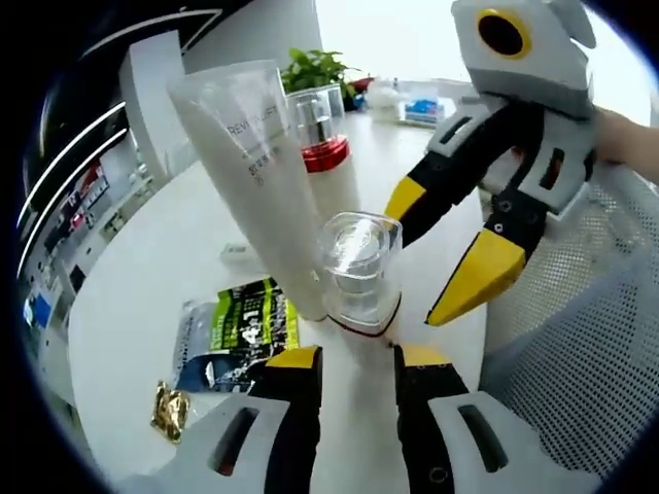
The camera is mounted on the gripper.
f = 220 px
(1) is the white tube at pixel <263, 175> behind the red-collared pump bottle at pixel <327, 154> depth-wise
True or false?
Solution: false
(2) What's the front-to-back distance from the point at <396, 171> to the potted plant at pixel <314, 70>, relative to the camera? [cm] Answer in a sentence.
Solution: The potted plant at pixel <314, 70> sits deeper in the scene than the point at <396, 171>, by 29.5 centimetres.
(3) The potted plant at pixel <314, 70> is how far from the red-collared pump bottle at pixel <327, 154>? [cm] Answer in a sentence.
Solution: Between the red-collared pump bottle at pixel <327, 154> and the potted plant at pixel <314, 70>, the distance is 88.1 centimetres.
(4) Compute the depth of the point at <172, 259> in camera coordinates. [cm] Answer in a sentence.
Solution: The photo places the point at <172, 259> at a depth of 28.3 centimetres.
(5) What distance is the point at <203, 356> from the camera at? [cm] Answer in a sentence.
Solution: The distance between the lens and the point at <203, 356> is 16.1 centimetres.
